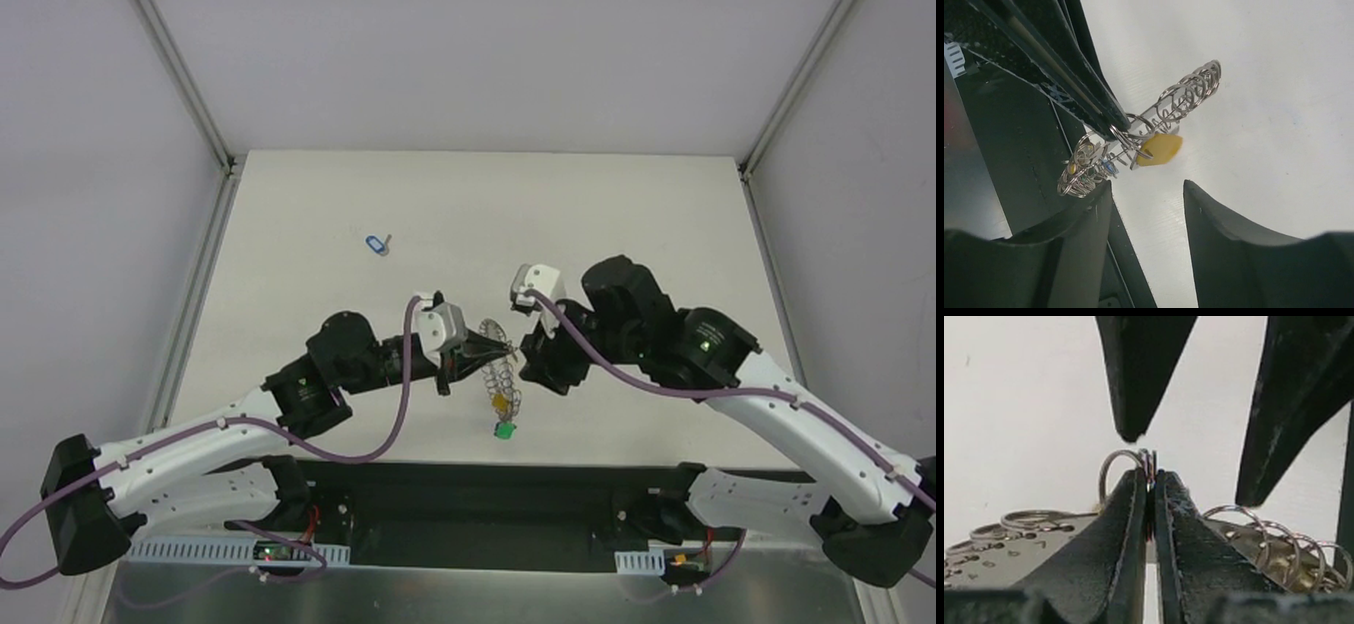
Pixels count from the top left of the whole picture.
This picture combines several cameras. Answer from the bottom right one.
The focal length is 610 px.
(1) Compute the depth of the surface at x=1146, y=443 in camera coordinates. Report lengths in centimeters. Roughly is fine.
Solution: 49
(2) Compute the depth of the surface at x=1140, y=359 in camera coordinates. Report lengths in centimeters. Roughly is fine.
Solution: 18
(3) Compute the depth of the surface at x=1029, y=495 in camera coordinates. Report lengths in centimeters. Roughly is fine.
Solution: 47
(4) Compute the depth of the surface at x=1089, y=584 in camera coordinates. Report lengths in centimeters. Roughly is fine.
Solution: 8
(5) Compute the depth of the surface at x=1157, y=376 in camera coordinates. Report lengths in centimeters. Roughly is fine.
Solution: 19
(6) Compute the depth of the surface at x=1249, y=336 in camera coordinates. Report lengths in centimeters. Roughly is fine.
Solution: 55
